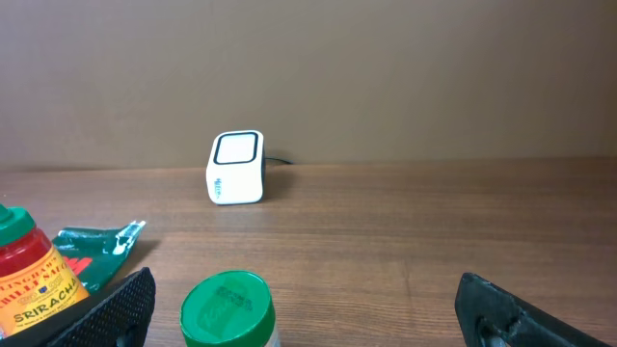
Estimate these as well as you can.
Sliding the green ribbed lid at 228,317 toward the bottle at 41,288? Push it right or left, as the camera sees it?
left
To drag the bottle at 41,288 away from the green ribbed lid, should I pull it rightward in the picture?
no
